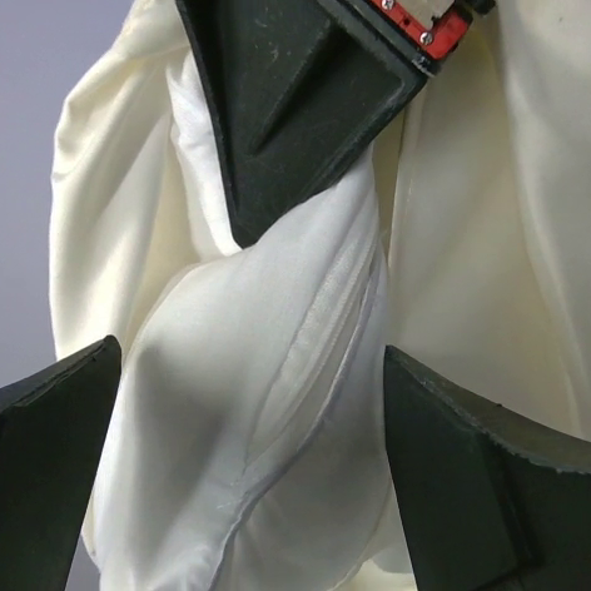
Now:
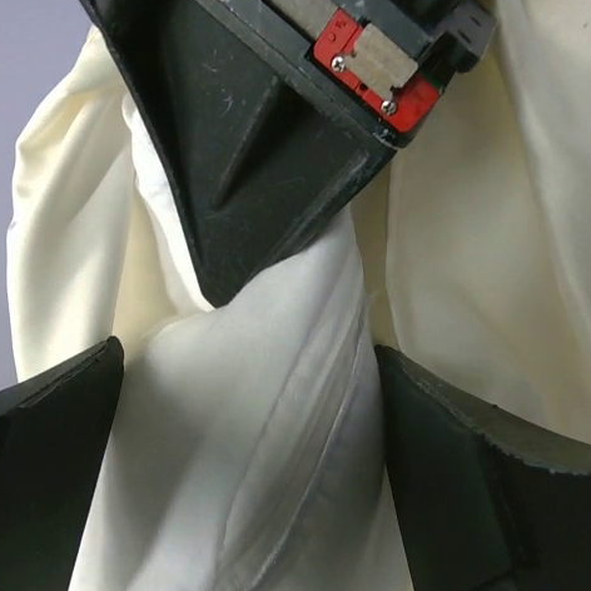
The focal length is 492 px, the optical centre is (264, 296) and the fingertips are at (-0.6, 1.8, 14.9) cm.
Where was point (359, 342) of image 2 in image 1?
[370, 282]
